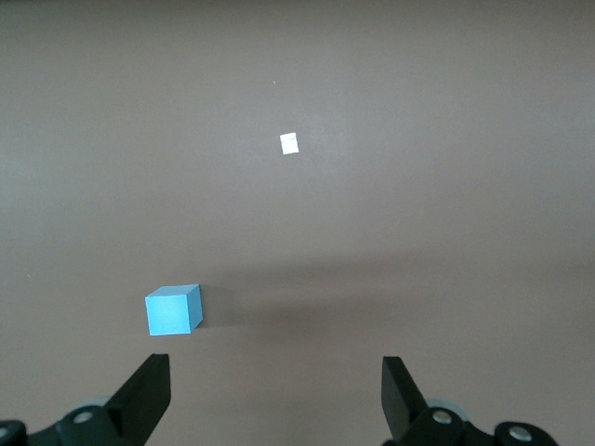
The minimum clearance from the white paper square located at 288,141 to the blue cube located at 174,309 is 24.1 cm.
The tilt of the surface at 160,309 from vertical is 85 deg.
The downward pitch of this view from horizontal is 82 deg.
